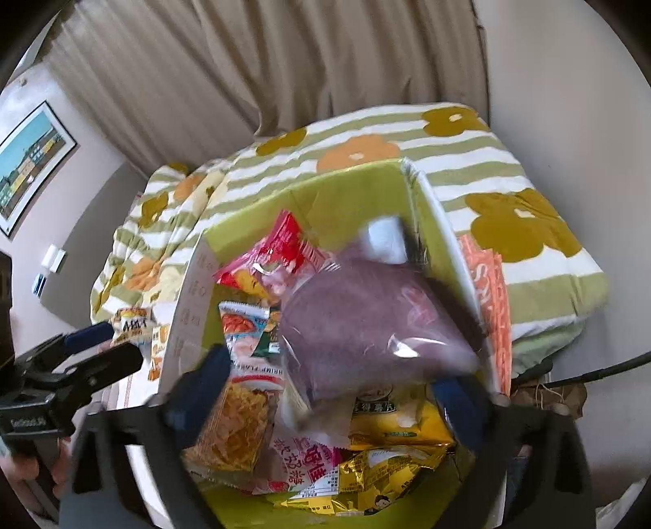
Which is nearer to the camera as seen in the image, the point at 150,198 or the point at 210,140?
the point at 150,198

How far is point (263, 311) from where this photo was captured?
0.265m

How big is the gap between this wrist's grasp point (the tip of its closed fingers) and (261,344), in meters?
0.117

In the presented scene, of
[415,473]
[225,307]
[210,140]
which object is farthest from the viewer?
[210,140]

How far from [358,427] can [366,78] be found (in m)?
1.296

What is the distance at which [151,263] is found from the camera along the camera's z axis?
890 millimetres

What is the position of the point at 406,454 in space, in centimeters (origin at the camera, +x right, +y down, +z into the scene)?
(4.8, 10.7, 11.9)

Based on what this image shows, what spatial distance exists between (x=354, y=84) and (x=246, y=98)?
51.8 cm

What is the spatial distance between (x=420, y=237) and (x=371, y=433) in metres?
0.193

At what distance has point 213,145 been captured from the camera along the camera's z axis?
4.175ft

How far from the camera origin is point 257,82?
89.8 centimetres

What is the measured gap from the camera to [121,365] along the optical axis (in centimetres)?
9.5

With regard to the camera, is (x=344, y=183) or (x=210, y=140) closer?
(x=344, y=183)

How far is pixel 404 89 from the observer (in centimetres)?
94.2

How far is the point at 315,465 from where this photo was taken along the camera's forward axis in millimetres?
172

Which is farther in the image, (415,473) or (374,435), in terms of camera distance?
(374,435)

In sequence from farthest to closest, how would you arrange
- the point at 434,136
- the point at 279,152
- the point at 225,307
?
the point at 279,152 → the point at 434,136 → the point at 225,307

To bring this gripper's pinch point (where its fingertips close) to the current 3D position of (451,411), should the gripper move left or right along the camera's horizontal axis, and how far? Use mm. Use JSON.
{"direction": "right", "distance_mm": 46}

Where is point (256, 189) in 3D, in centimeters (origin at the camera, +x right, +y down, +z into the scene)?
(-27.4, -34.5, 89.6)

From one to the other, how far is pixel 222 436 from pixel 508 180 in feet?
2.492

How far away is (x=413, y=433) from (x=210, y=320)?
230mm

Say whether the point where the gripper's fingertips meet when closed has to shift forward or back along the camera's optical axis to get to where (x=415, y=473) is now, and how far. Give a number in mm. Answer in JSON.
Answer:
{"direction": "back", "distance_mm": 29}

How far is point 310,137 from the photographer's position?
3.095ft

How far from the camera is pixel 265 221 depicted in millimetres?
268

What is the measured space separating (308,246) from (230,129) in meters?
1.380

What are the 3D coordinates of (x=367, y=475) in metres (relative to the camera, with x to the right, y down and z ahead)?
(0.025, 0.124, 0.120)

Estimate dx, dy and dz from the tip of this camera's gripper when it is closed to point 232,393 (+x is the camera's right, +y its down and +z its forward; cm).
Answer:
(-8.1, 6.0, 5.4)
